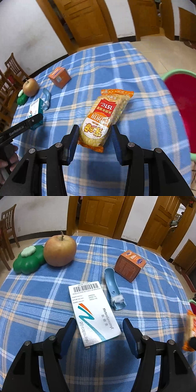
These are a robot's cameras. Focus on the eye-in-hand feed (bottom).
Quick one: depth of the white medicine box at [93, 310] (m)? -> 0.117 m from the camera.
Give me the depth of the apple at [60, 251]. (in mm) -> The apple at [60, 251] sits about 140 mm away.
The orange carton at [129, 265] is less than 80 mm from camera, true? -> Nope
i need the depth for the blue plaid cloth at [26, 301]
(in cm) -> It's 12.3 cm away.
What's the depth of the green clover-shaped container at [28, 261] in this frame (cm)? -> Around 14.3 cm.
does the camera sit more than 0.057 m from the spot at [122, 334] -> Yep
